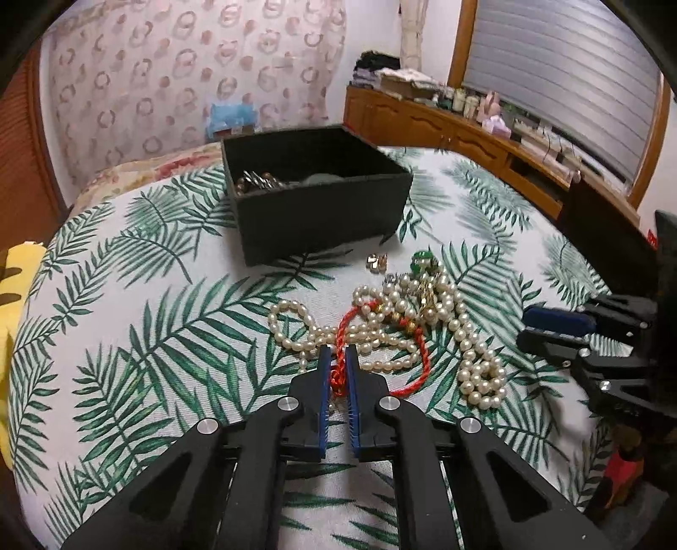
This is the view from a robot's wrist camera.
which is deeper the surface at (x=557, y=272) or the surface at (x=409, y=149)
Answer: the surface at (x=409, y=149)
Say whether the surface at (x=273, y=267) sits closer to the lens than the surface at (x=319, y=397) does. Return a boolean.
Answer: false
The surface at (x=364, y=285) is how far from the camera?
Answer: 17.5 cm
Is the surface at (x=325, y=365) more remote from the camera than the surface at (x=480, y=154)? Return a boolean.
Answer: false
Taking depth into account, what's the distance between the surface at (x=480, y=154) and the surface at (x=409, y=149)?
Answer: 104.8 cm
